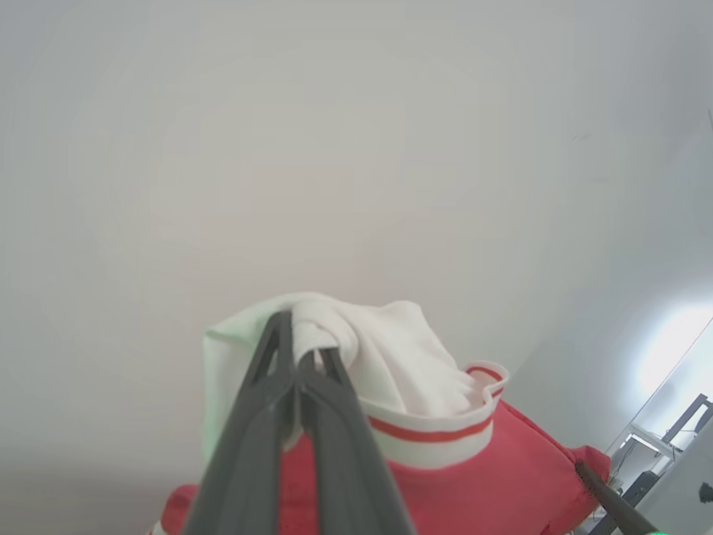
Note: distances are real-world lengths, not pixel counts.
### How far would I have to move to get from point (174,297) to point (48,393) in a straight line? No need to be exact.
12 centimeters

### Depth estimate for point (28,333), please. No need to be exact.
26 centimeters

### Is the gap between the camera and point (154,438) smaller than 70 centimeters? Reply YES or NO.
YES

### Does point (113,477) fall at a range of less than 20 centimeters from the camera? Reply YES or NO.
NO

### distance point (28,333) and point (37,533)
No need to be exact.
21 centimeters

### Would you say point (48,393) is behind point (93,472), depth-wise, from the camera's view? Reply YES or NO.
NO

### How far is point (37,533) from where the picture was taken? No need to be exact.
31 centimeters

